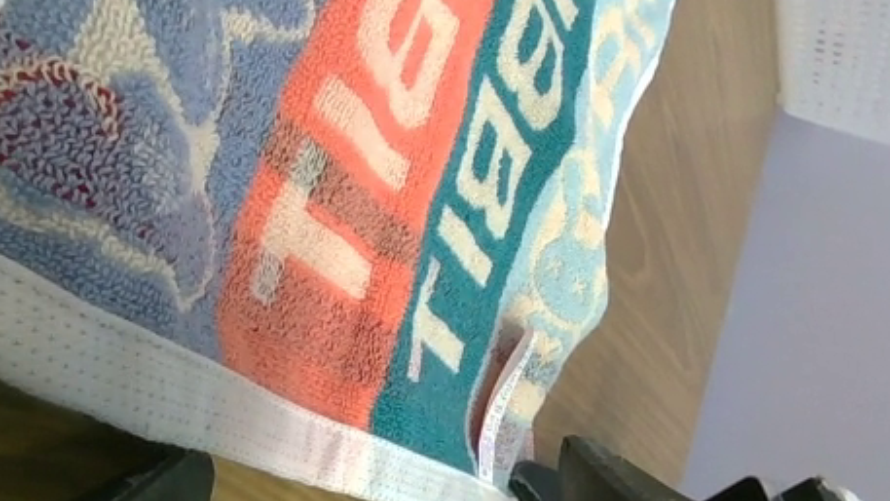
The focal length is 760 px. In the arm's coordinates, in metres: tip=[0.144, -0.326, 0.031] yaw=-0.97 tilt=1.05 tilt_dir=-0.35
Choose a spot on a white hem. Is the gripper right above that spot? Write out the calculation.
White hem: pixel (240, 429)
Where the gripper would land: (265, 414)
Error right in the picture ≈ -0.008 m
Error up in the picture ≈ -0.001 m
Picture right, in the arm's axes = (cos(yaw), sin(yaw)) = (cos(-0.97), sin(-0.97)) = (0.565, -0.825)
Picture up, in the arm's axes = (-sin(yaw), cos(yaw)) = (0.825, 0.565)
Move = error right × picture right + error up × picture up = -0.008 × (0.565, -0.825) + (-0.001) × (0.825, 0.565) = (-0.005, 0.006) m
New position = tip + move = (0.144, -0.326) + (-0.005, 0.006) = (0.139, -0.320) m
Length of the move = √((-0.005)² + 0.006²) = 0.008 m
Lined up (within 0.02 m)? 0.008 < 0.02, so yes
